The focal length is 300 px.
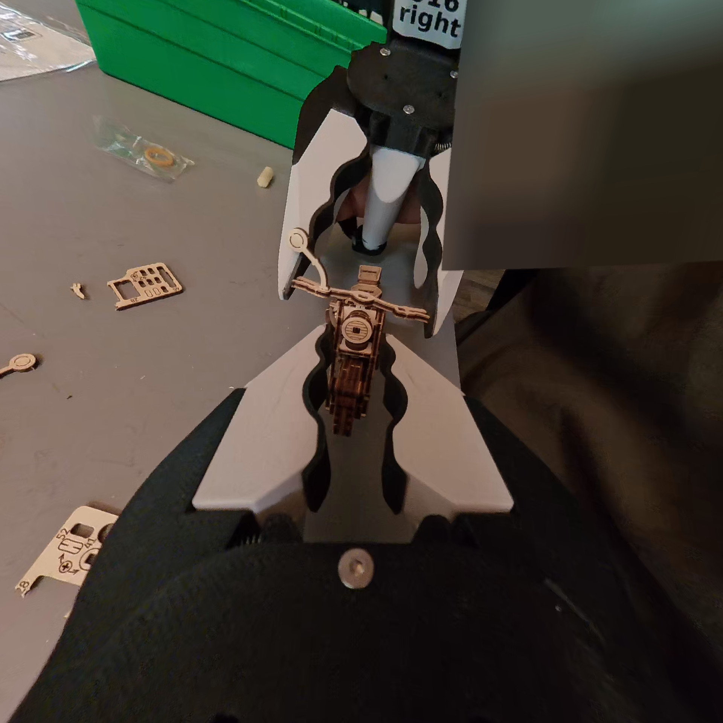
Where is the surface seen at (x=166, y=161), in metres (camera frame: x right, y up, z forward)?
(-0.169, 0.174, 0.264)

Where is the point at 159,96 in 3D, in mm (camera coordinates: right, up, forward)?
(-217, 286, 326)

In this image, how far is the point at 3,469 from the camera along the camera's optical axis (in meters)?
0.125

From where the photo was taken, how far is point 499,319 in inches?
11.32

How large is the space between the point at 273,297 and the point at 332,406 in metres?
0.116

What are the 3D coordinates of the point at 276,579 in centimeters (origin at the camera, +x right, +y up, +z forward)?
(-1.4, -3.5, 4.9)

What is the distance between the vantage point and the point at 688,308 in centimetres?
14.4

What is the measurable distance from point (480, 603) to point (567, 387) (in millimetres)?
185

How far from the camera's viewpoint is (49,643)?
10.5cm

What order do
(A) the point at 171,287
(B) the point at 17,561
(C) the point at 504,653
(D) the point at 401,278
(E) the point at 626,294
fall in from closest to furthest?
(C) the point at 504,653 < (B) the point at 17,561 < (E) the point at 626,294 < (A) the point at 171,287 < (D) the point at 401,278

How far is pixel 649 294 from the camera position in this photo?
16.2 centimetres

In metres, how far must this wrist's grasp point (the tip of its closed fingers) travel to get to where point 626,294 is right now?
0.155

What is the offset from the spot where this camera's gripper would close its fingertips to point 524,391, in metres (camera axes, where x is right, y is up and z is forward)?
(0.114, -0.035, 0.059)

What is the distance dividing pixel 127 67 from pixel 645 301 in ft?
1.618

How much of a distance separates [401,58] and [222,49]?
23.4cm

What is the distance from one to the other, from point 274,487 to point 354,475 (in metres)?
0.110

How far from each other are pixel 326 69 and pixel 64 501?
1.260ft

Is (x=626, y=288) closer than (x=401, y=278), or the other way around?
(x=626, y=288)

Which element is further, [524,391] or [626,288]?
[524,391]

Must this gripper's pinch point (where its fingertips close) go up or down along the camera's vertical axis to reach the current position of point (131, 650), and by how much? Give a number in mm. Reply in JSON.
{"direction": "down", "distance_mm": 54}

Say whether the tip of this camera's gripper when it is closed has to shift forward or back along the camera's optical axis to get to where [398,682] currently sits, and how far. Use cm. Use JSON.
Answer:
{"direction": "back", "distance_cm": 11.3}

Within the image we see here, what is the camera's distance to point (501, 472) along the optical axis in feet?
0.231

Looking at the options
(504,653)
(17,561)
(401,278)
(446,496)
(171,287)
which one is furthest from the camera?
(401,278)

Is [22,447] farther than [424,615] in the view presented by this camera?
Yes

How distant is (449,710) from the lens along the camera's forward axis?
0.037 meters

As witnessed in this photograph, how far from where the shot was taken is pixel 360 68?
0.522 ft

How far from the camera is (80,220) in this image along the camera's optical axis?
0.677 feet
